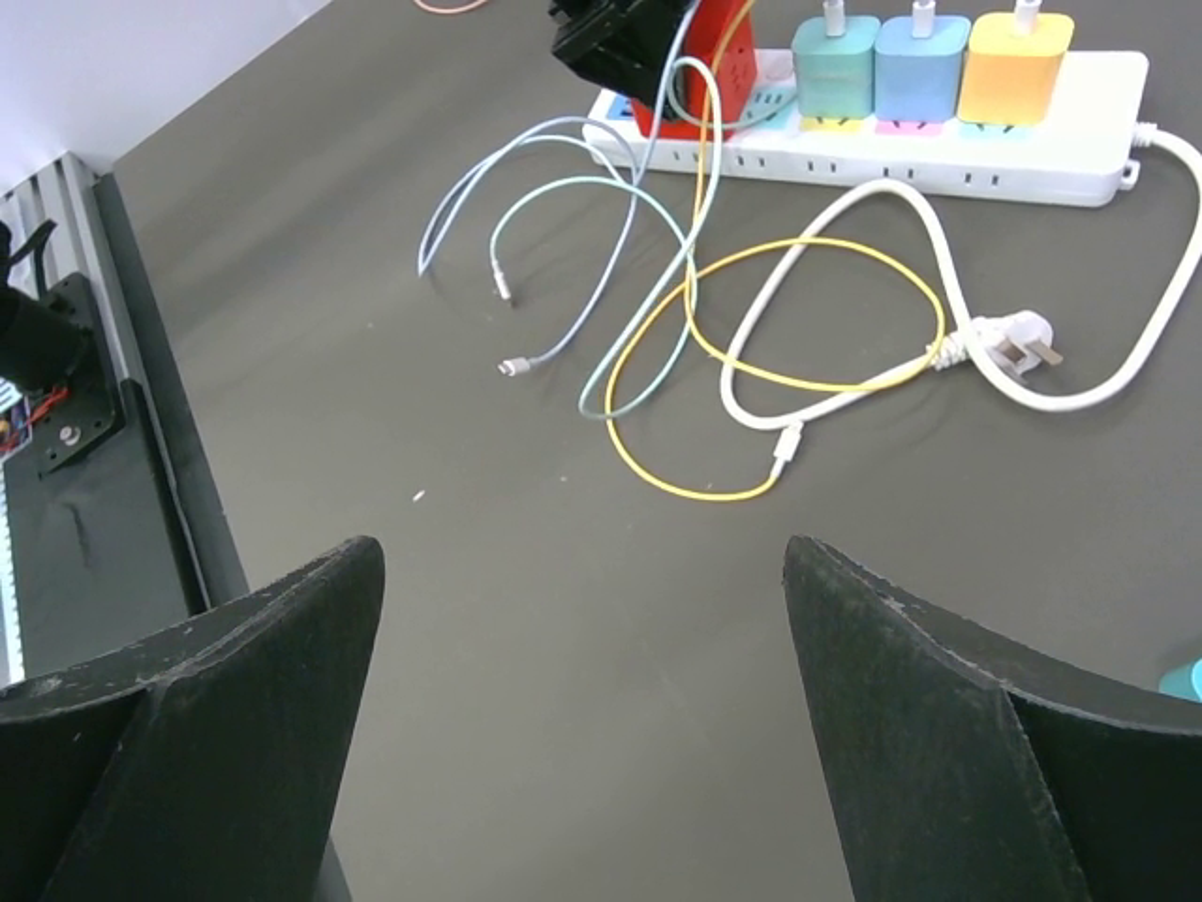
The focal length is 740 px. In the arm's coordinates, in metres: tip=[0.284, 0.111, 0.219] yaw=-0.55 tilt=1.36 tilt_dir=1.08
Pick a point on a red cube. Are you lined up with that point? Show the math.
Red cube: pixel (718, 47)
Going straight down, the gripper lands at: (720, 709)
Error right in the image ~ 0.036 m
Error up in the image ~ 0.320 m
Image right, in the arm's axes = (cos(yaw), sin(yaw)) = (cos(-0.55), sin(-0.55)) = (0.853, -0.523)
Image up, in the arm's axes = (-sin(yaw), cos(yaw)) = (0.523, 0.853)
Move = error right * image right + error up * image up = 0.036 * (0.853, -0.523) + 0.320 * (0.523, 0.853) = (0.198, 0.254) m
Target = tip + move = (0.284, 0.111) + (0.198, 0.254) = (0.482, 0.365) m
Distance to move = sqrt(0.198**2 + 0.254**2) = 0.322 m
Lined up (within 0.02 m)? 0.322 >= 0.02, so no
